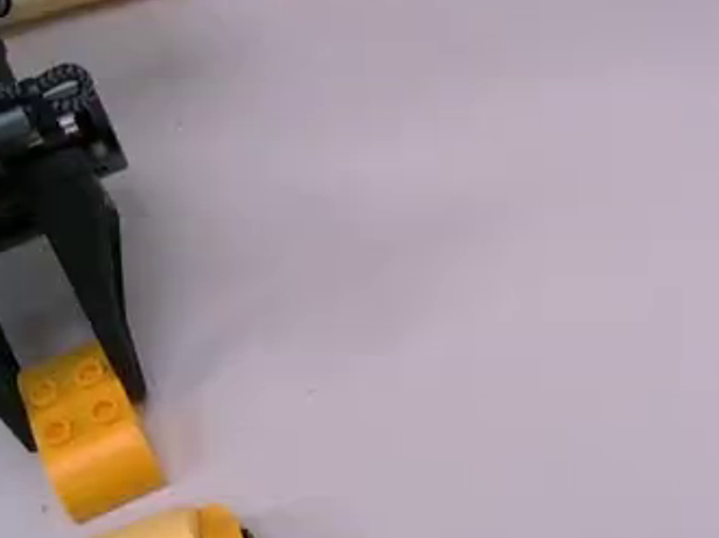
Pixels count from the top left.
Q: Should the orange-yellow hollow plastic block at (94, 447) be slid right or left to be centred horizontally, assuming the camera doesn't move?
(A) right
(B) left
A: A
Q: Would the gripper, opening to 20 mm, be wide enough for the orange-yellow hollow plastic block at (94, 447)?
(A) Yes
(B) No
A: B
